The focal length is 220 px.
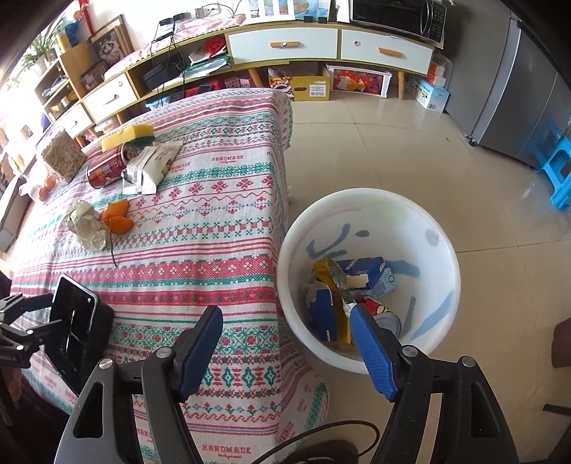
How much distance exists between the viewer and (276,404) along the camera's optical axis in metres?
0.147

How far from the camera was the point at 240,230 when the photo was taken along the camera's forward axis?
0.208m

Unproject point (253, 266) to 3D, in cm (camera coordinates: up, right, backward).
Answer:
(-1.4, -2.9, -19.0)

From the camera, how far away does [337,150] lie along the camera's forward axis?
0.689m

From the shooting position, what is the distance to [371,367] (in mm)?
79

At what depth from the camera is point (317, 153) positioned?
68.6 cm

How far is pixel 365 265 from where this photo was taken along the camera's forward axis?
0.993 feet

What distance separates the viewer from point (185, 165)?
0.250m

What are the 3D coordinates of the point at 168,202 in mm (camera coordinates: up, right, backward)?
(58, -139, -226)

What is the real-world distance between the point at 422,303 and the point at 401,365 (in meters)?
0.207

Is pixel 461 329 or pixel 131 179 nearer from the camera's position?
pixel 131 179

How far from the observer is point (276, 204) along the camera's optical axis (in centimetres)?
22.9

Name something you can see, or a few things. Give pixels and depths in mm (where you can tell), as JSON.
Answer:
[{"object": "yellow wrapper", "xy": [331, 285], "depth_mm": 263}, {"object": "white bin", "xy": [375, 214], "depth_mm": 247}, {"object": "low cabinet", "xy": [321, 39]}, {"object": "fridge", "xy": [528, 100]}, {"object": "blue stool", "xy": [557, 168]}, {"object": "can", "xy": [382, 314], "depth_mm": 219}]

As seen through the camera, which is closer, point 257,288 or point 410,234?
point 257,288

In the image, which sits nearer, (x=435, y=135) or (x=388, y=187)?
(x=388, y=187)

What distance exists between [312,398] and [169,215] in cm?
29.8

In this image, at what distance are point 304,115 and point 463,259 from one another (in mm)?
802

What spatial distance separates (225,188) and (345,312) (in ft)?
0.630
